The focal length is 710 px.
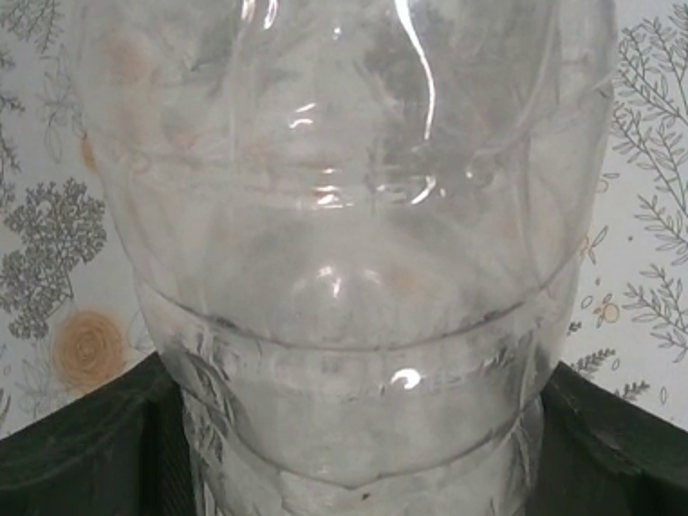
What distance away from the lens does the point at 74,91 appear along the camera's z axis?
373mm

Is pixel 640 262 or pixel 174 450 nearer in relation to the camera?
pixel 174 450

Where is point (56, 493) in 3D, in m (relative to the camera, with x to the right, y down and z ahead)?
(-0.027, 0.023, 0.068)

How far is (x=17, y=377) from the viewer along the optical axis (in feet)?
1.20

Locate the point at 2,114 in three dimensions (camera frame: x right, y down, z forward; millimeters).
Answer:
(-184, -78, 382)

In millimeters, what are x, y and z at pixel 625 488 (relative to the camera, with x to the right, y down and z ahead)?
(27, 22, 67)

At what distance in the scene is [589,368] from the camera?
1.008 feet

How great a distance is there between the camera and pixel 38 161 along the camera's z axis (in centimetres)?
37.5

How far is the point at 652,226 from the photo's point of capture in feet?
1.01

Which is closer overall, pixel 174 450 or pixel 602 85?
pixel 174 450

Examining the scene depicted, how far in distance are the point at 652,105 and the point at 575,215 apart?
60 mm

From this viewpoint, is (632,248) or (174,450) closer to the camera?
(174,450)

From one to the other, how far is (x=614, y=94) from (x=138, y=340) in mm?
255

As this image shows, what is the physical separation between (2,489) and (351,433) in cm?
3.8

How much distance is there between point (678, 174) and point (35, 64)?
1.079 ft

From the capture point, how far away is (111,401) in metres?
0.10

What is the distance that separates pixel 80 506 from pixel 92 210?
12.39 inches

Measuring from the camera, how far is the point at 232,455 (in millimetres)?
88

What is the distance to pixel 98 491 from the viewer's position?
3.03 inches

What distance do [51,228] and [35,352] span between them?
2.55 inches

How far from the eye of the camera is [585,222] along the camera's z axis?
0.31m
